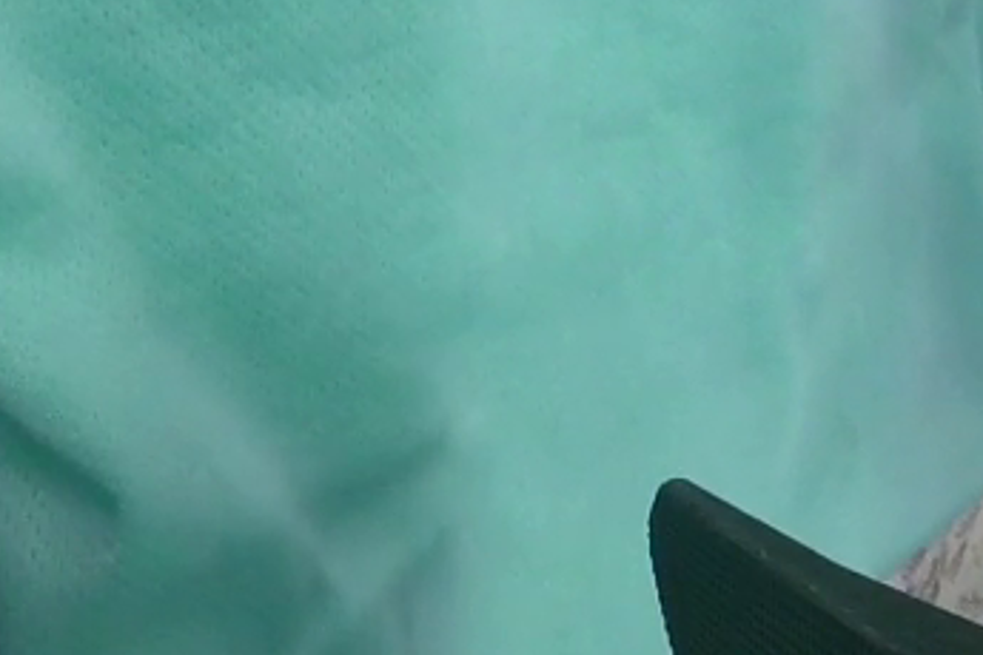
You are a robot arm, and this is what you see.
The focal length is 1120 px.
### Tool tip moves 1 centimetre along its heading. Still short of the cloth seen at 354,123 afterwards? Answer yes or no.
Yes.

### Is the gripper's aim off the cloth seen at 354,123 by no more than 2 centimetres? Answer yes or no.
No.

